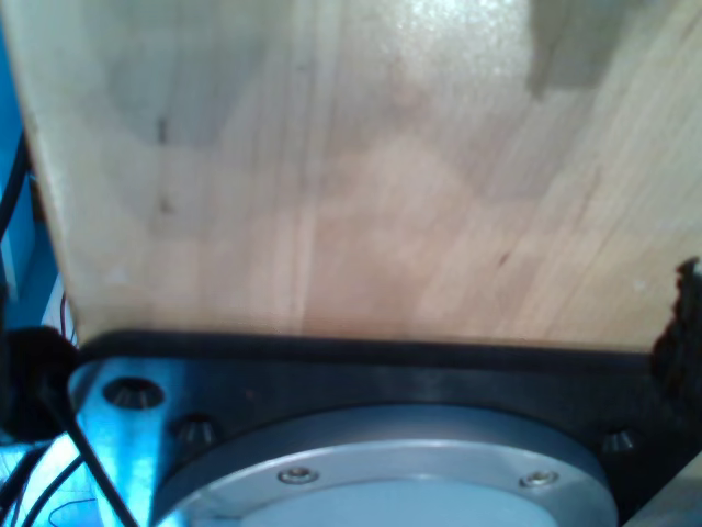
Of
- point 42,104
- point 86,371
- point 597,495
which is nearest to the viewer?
point 42,104

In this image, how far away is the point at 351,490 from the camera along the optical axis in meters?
0.141

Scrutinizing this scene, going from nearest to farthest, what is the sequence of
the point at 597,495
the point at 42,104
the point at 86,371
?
the point at 42,104 → the point at 86,371 → the point at 597,495

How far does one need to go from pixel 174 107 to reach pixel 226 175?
0.013m

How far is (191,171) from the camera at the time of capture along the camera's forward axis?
0.103 m

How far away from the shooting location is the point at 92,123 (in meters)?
0.097

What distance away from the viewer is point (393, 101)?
0.316 feet

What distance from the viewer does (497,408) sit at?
144 mm

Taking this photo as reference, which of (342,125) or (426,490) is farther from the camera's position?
(426,490)

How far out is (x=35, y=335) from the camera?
0.140 metres

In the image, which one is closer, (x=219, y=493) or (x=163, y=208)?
(x=163, y=208)

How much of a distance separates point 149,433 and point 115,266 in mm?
47

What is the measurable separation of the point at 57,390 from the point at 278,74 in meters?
0.085

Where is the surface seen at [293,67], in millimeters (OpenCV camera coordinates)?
(-8, -27, 92)

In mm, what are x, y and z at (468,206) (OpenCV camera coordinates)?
(20, -10, 112)

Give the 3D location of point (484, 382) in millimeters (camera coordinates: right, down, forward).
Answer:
(28, 24, 139)

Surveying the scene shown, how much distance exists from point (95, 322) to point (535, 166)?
0.278 ft

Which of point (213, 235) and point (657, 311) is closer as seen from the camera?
point (213, 235)

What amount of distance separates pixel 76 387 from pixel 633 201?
0.358 ft

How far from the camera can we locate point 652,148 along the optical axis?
0.105m

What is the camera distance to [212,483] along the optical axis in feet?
0.461

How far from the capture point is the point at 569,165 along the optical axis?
106 millimetres

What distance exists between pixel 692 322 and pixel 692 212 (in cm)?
2.2
